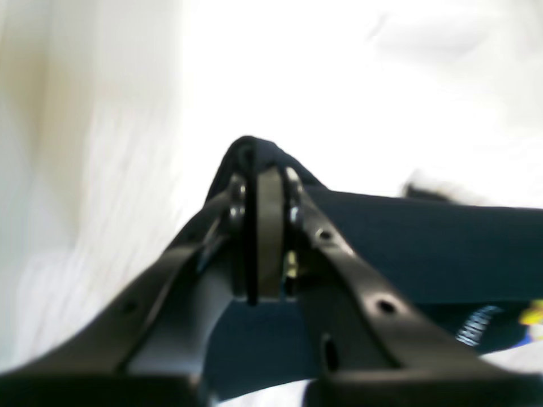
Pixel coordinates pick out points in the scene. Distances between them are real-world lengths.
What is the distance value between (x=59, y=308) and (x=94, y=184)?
0.522 ft

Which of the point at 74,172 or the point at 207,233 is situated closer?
the point at 207,233

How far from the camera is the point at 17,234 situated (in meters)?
0.369

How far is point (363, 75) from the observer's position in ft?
1.686

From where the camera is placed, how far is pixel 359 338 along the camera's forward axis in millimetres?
62

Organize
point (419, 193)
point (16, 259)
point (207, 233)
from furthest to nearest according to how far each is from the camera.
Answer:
point (419, 193)
point (16, 259)
point (207, 233)

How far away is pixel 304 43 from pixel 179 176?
1.013ft

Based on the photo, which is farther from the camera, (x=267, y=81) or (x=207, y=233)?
(x=267, y=81)

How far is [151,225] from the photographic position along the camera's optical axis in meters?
0.398

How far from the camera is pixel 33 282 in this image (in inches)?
14.01

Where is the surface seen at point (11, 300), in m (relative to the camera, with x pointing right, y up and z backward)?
(-0.305, -0.114, -0.346)

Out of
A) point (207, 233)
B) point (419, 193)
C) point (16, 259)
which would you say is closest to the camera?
point (207, 233)

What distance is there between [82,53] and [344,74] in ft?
1.343

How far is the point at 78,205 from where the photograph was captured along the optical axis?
39.1 cm

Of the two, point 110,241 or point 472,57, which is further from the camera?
point 472,57

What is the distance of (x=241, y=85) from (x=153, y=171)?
0.190 meters

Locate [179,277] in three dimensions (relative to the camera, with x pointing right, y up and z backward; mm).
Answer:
(-22, -17, -71)

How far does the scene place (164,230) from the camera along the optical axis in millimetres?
398

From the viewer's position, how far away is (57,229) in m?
0.378

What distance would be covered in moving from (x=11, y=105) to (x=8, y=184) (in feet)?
0.393

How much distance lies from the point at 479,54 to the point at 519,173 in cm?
23.0

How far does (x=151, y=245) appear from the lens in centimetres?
39.0

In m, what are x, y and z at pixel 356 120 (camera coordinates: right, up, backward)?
(0.132, 0.130, -0.487)
